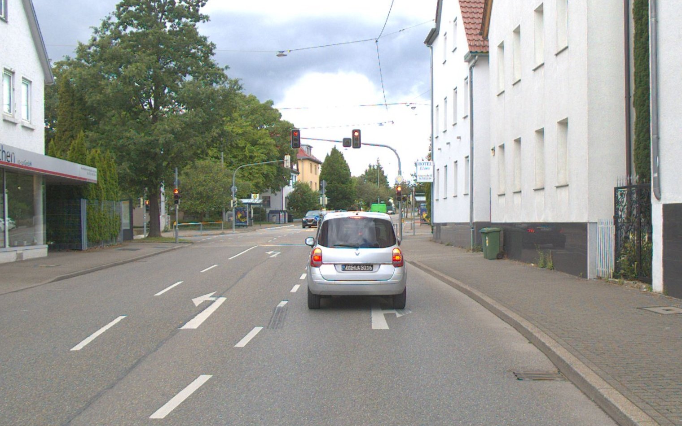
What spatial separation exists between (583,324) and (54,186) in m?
27.2

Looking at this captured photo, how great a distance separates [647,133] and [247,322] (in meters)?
8.09

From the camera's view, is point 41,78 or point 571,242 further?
point 41,78

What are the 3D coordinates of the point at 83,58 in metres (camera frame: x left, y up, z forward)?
(15.78, 9.00, 45.48)

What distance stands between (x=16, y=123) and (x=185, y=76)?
22805mm

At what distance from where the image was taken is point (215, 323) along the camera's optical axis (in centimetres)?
1055

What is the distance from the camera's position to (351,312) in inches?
461

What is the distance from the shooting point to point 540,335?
8.79 m

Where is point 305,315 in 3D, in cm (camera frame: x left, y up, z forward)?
(55, -153, 1138)

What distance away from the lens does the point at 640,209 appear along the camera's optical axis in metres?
13.5

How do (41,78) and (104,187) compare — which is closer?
(41,78)

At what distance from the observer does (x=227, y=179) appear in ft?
229

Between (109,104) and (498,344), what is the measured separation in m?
37.2

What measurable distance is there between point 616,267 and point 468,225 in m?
14.0

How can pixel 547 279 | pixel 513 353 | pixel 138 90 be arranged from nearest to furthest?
pixel 513 353
pixel 547 279
pixel 138 90

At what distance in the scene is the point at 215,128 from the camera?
43350 millimetres

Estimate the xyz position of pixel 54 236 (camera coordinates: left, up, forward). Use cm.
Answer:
(1227, -95, 3182)

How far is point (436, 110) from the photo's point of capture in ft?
117

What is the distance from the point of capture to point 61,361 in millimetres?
8081

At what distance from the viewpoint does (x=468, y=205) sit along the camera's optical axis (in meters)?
28.4

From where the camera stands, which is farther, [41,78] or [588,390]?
[41,78]

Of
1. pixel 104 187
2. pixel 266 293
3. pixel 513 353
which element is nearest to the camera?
pixel 513 353

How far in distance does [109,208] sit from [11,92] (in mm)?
11608
